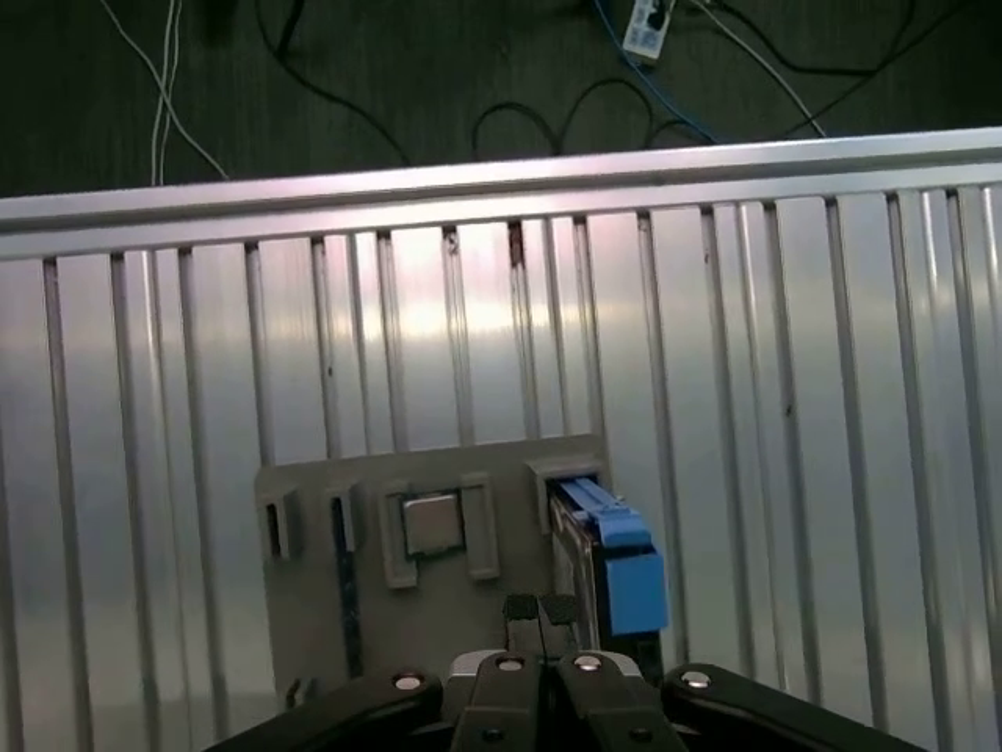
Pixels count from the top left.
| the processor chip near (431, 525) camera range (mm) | 355 |
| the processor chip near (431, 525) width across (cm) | 3.1 |
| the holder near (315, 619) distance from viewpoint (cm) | 36.1 |
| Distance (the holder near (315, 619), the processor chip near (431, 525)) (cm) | 8.9 |
